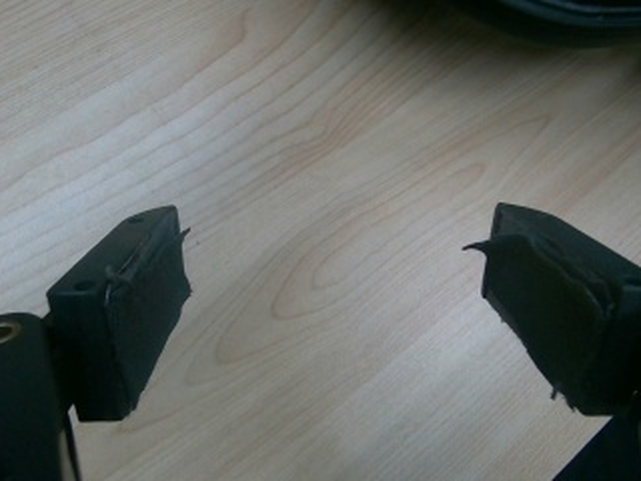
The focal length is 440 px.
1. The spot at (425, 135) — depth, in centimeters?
The camera sees the spot at (425, 135) at a depth of 21.6 cm.
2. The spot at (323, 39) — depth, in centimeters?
The camera sees the spot at (323, 39) at a depth of 21.8 cm.
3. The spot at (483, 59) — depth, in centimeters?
The camera sees the spot at (483, 59) at a depth of 23.1 cm.
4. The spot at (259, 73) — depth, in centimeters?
The camera sees the spot at (259, 73) at a depth of 20.8 cm.
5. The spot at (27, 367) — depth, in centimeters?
The camera sees the spot at (27, 367) at a depth of 6.1 cm.
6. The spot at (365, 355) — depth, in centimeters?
The camera sees the spot at (365, 355) at a depth of 19.1 cm.
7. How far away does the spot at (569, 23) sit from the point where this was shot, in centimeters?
The spot at (569, 23) appears at a camera distance of 18.9 cm.
